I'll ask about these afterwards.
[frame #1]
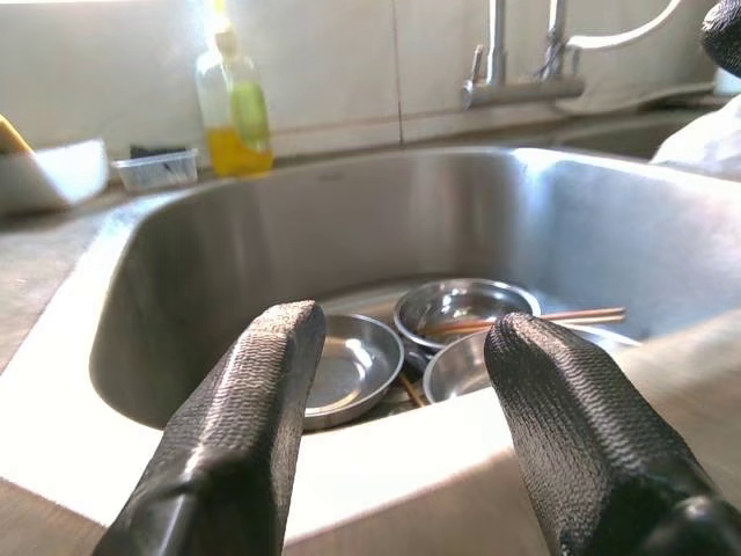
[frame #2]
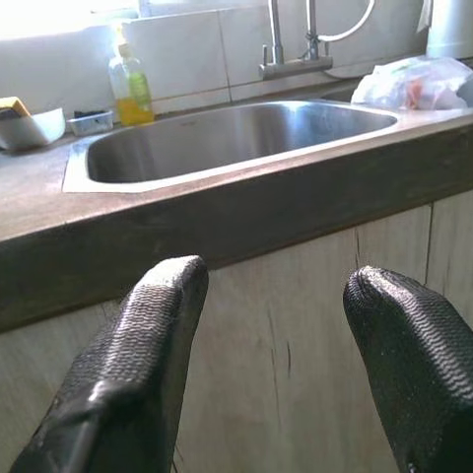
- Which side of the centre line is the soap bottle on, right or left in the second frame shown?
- Left
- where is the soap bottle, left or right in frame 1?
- Left
